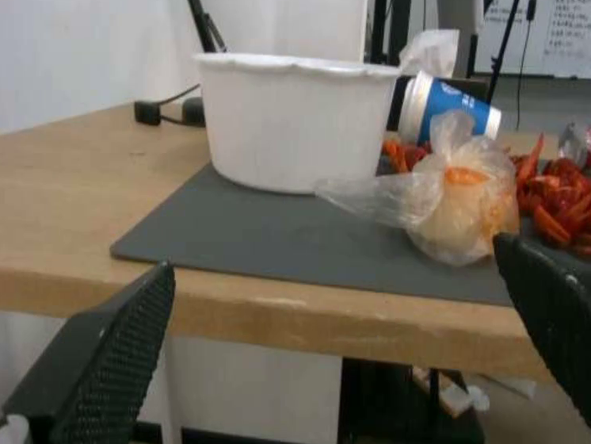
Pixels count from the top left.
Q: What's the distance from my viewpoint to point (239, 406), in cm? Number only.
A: 108.5
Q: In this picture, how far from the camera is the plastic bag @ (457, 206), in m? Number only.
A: 0.255
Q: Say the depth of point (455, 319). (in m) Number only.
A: 0.219
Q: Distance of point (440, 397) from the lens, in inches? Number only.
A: 49.0
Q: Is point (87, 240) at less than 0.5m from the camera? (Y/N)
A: Y
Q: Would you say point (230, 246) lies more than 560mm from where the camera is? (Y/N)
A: N
